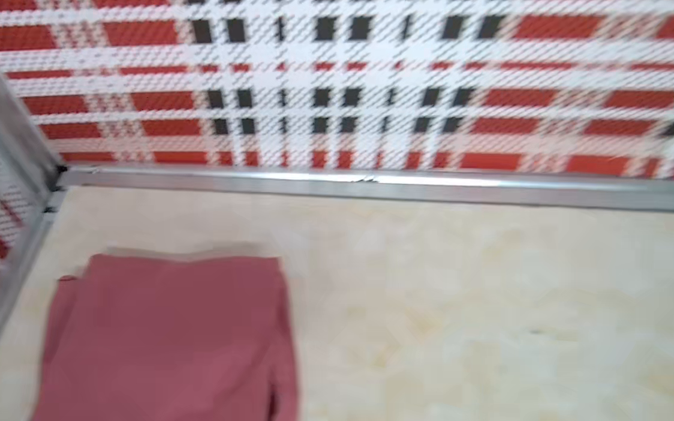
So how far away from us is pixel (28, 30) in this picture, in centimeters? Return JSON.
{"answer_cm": 35.0}
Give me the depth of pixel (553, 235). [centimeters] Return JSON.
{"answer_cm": 42.9}
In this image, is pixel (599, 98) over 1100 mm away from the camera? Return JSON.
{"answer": false}
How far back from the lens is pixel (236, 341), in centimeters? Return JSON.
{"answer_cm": 30.2}
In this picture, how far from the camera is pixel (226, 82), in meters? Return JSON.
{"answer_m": 0.412}
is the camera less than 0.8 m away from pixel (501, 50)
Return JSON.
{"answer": true}
